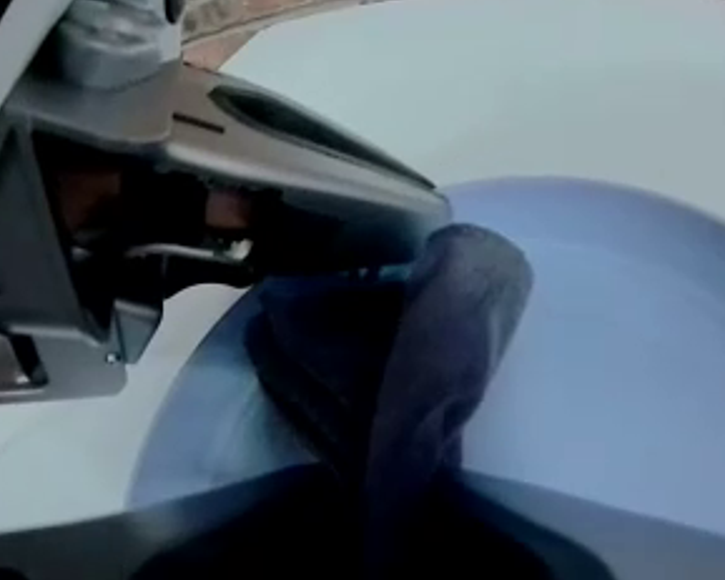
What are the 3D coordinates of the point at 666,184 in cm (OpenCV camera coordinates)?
(15.0, -5.2, 15.2)

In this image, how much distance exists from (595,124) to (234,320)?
0.713 feet

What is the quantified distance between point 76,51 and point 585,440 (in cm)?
17.8

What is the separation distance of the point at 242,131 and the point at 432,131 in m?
0.164

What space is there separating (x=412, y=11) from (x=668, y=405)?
0.401 meters

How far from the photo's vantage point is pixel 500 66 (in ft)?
0.786

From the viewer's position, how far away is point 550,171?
17.8 centimetres

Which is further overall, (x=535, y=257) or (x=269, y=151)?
(x=535, y=257)

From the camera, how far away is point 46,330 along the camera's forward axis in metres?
0.074

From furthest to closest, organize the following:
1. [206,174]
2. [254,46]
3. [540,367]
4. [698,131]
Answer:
[254,46]
[698,131]
[540,367]
[206,174]

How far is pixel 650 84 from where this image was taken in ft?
0.617

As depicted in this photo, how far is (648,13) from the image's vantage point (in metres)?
0.229

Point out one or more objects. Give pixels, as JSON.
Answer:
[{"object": "cloth", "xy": [425, 332]}]

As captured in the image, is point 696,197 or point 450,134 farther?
point 450,134

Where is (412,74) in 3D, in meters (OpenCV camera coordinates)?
(0.038, -0.167, 0.266)

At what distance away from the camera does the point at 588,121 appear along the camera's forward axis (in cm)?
18.8

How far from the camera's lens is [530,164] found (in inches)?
7.31

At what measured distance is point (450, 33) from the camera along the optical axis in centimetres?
28.5
